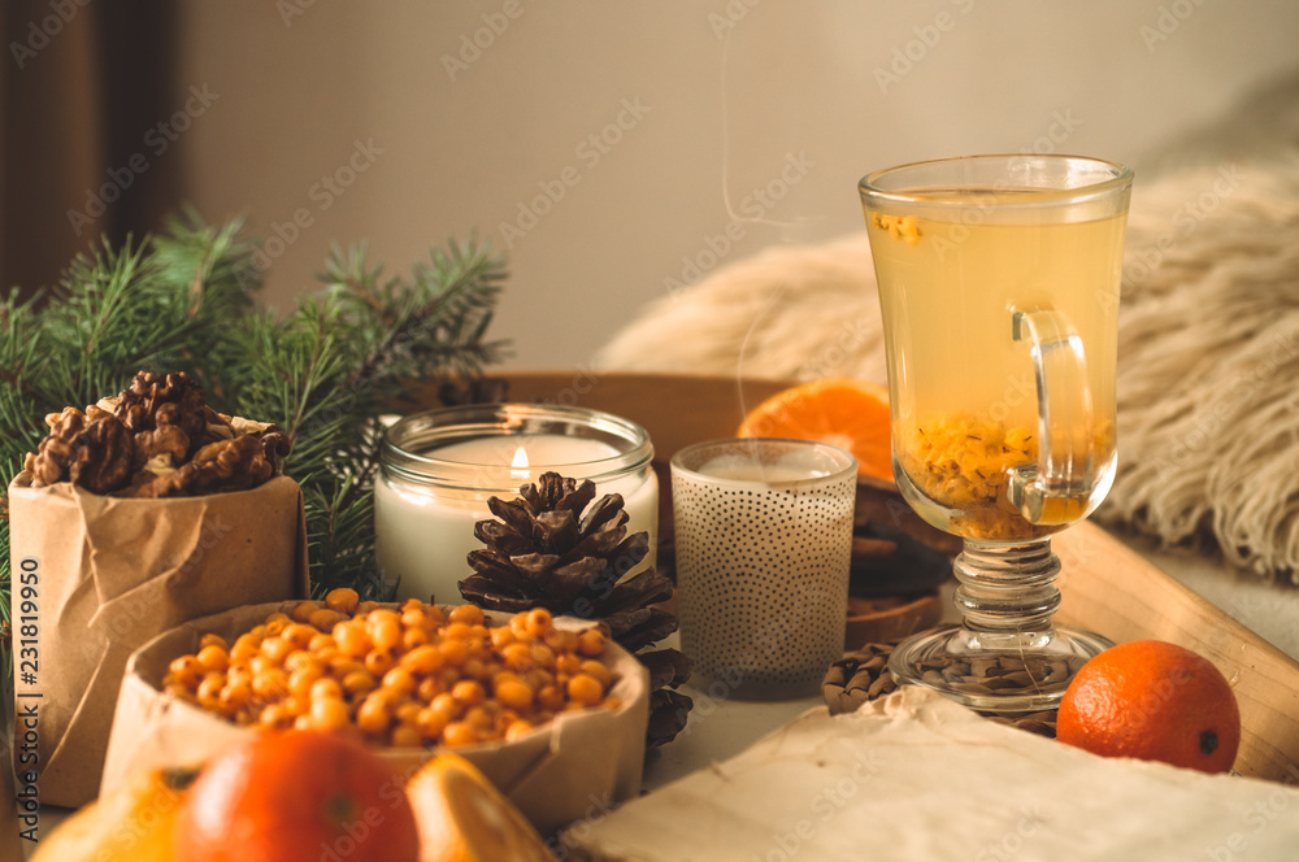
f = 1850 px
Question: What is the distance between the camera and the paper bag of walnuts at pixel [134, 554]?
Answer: Around 17.2 inches.

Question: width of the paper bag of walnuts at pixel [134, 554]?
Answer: Around 2.8 inches.

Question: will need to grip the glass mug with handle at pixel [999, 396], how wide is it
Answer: Around 2.4 inches.

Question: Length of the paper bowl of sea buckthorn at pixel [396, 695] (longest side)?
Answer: Around 4.6 inches.

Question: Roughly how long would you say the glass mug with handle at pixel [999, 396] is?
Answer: Around 5.9 inches.

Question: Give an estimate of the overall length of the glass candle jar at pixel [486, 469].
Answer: Around 3.2 inches.

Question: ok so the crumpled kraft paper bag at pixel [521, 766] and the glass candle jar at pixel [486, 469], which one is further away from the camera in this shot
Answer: The glass candle jar.

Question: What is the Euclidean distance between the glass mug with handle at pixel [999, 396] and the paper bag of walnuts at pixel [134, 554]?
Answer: Around 9.0 inches.

